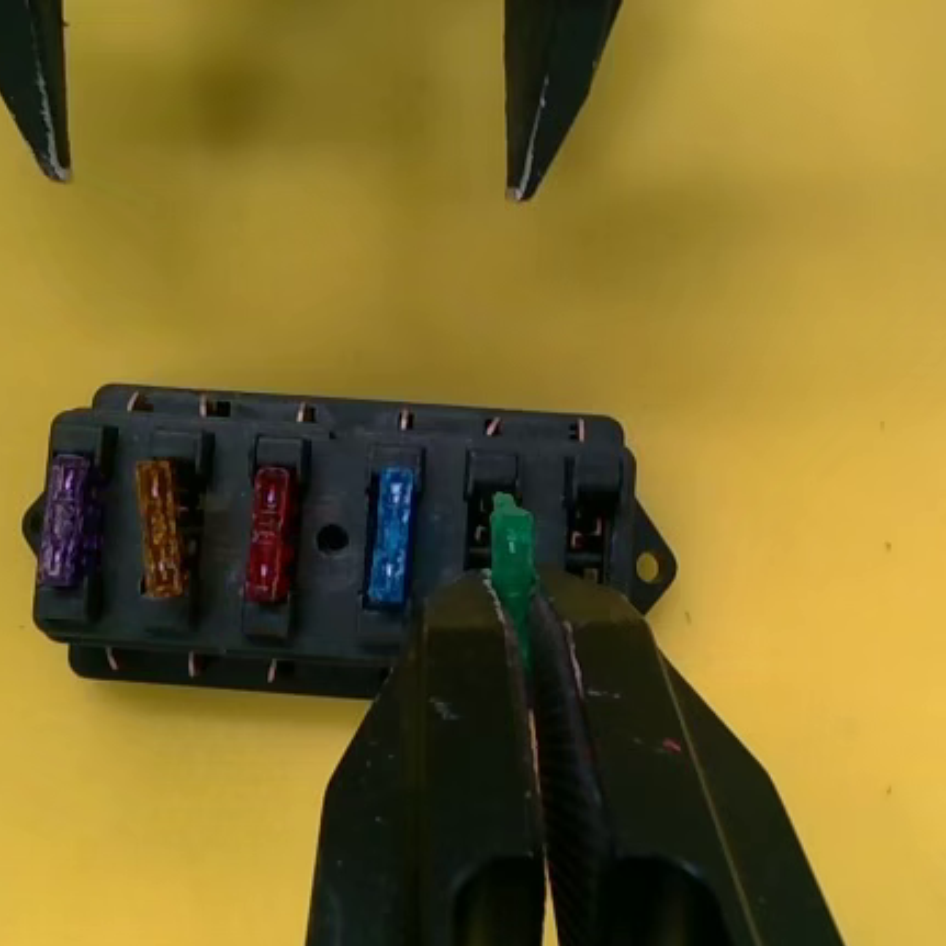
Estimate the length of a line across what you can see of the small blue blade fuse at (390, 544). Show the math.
Actual span ≈ 1.9 cm
Endpoints: (385, 607), (398, 469)
Span in the image = √((398 - 385)² + (607 - 469)²) = 139 px
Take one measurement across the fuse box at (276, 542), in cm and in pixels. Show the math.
Actual span ≈ 11.1 cm
Endpoints: (24, 527), (674, 568)
Span in the image = √((674 - 24)² + (568 - 527)²) = 651 px
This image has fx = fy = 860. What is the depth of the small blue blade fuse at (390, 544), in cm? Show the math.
Depth = focal length · actual span / span in the image = 860 · 1.9 / 139 = 11.8 cm
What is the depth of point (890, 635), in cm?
15.3
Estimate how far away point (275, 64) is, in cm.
15.8
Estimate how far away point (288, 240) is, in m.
0.16
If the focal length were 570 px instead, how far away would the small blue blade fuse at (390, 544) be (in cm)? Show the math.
Depth = focal length · actual span / span in the image = 570 · 1.9 / 139 = 7.8 cm
